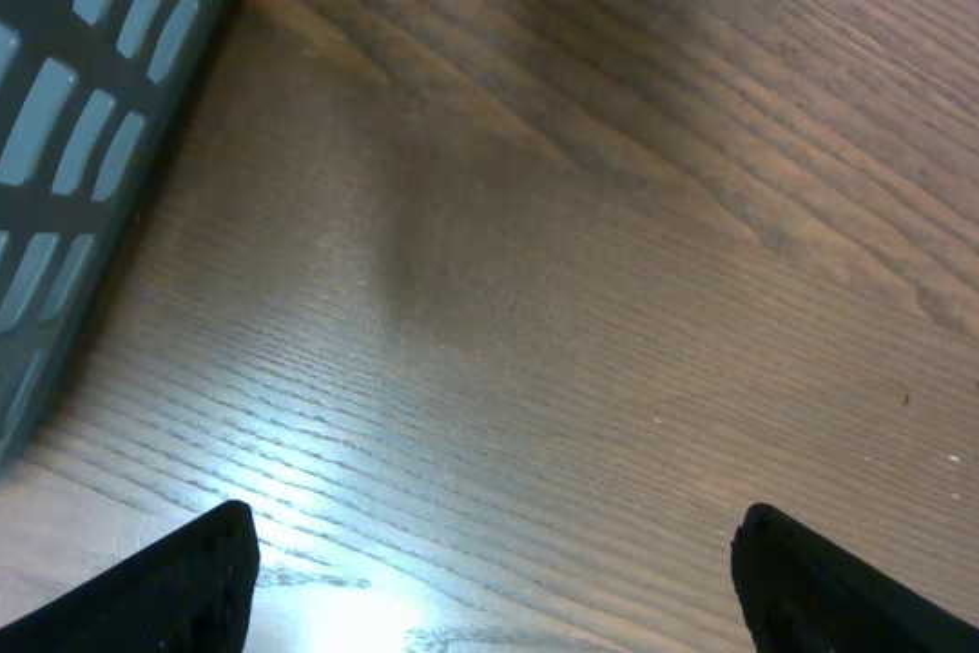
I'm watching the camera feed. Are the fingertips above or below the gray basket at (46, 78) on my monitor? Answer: below
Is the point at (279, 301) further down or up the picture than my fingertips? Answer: up
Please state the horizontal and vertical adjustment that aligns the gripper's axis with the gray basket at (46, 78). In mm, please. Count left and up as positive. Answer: 86, 66
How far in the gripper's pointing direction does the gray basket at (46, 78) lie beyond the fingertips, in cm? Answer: 5.2
